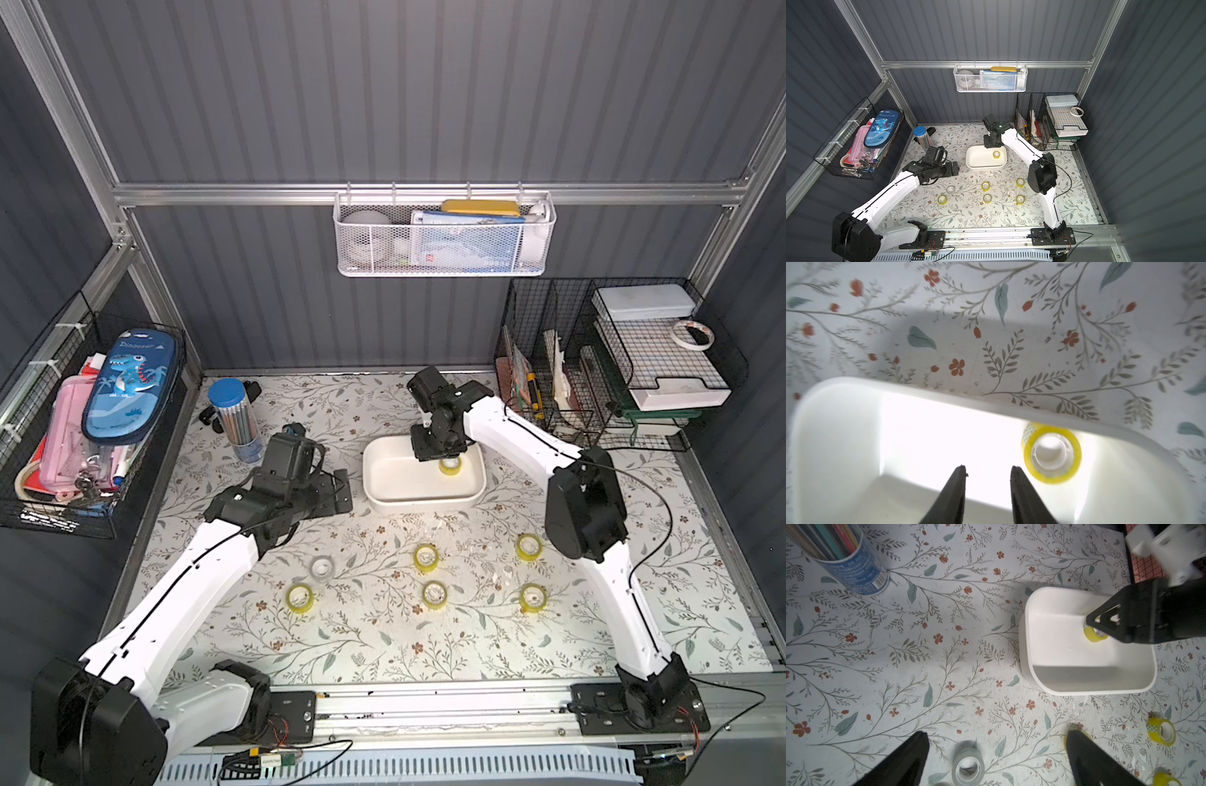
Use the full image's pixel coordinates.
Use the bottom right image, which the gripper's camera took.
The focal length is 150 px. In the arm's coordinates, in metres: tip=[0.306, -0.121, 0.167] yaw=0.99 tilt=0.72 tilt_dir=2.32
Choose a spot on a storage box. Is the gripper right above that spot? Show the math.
Storage box: pixel (1082, 692)
Spot straight below the gripper: (977, 708)
Error right in the picture ≈ 0.150 m
Error up in the picture ≈ 0.025 m
Picture right, in the arm's axes = (cos(yaw), sin(yaw)) = (cos(0.99), sin(0.99)) = (0.549, 0.836)
Picture up, in the arm's axes = (-sin(yaw), cos(yaw)) = (-0.836, 0.549)
Move = error right × picture right + error up × picture up = 0.150 × (0.549, 0.836) + 0.025 × (-0.836, 0.549) = (0.061, 0.139) m
Target = tip + move = (0.306, -0.121) + (0.061, 0.139) = (0.367, 0.018) m
Length of the move = √(0.061² + 0.139²) = 0.152 m
Lined up (within 0.02 m)? 0.152 ≥ 0.02, so no
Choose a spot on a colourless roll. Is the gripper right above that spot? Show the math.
Colourless roll: pixel (967, 767)
Spot straight below the gripper: (977, 708)
Error right in the picture ≈ -0.011 m
Error up in the picture ≈ -0.081 m
Picture right, in the arm's axes = (cos(yaw), sin(yaw)) = (cos(0.99), sin(0.99)) = (0.549, 0.836)
Picture up, in the arm's axes = (-sin(yaw), cos(yaw)) = (-0.836, 0.549)
Move = error right × picture right + error up × picture up = -0.011 × (0.549, 0.836) + (-0.081) × (-0.836, 0.549) = (0.062, -0.054) m
Target = tip + move = (0.306, -0.121) + (0.062, -0.054) = (0.368, -0.175) m
Length of the move = √(0.062² + (-0.054)²) = 0.082 m
Lined up (within 0.02 m)? 0.082 ≥ 0.02, so no
